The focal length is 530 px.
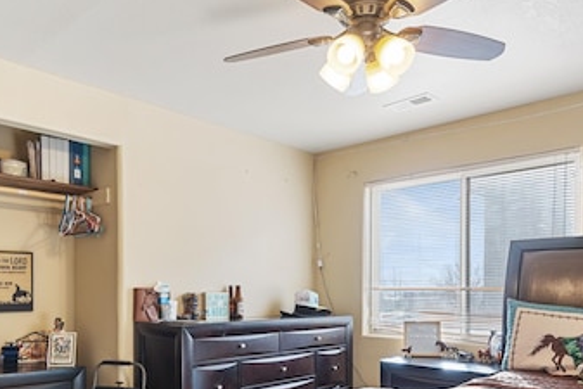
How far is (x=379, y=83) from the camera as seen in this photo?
2.11 m

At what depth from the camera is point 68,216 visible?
342cm

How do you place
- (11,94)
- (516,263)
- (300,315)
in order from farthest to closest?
1. (300,315)
2. (516,263)
3. (11,94)

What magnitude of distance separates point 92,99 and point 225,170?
1131 millimetres

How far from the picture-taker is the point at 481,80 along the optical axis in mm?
3254

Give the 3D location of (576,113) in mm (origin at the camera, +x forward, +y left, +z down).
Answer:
(3486, -1799, -500)

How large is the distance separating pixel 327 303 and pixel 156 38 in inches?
111

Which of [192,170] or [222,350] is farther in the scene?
[192,170]

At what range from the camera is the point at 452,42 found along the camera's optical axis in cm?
213

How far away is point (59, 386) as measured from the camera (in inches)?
118

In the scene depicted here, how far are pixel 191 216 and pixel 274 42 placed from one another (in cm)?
152

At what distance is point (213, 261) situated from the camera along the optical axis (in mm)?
3891

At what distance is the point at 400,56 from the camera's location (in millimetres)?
1967

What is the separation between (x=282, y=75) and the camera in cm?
313

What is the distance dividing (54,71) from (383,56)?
6.57 feet

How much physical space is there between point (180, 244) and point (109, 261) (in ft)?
1.67

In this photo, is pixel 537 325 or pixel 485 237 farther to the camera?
pixel 485 237

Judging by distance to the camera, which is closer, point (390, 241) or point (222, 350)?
point (222, 350)

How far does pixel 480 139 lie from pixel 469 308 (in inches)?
48.1

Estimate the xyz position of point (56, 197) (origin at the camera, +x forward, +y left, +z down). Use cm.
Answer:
(342, 151, 3)

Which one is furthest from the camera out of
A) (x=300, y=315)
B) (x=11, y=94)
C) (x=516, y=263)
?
(x=300, y=315)

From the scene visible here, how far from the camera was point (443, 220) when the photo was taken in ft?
13.5

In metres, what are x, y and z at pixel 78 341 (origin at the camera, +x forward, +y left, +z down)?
(3.51, 1.44, 1.00)
